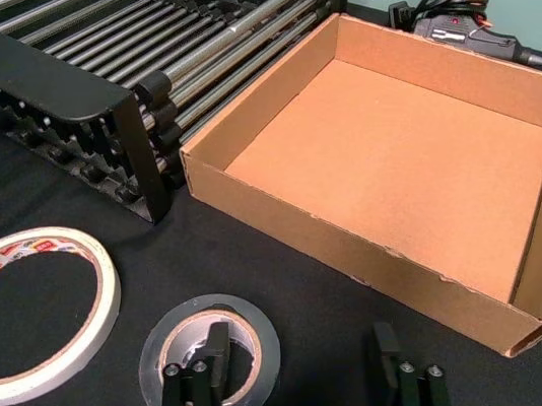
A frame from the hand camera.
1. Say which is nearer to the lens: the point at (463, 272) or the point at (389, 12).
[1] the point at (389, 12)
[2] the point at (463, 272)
[2] the point at (463, 272)
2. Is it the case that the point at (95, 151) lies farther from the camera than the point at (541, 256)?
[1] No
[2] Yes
[2] Yes
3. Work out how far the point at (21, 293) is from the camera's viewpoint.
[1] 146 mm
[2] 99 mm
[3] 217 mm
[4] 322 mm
[3] 217 mm
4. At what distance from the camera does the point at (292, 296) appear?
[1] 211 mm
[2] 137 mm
[1] 211 mm
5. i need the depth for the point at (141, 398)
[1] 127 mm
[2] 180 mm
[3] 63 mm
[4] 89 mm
[2] 180 mm
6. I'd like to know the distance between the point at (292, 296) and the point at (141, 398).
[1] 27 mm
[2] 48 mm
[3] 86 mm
[3] 86 mm
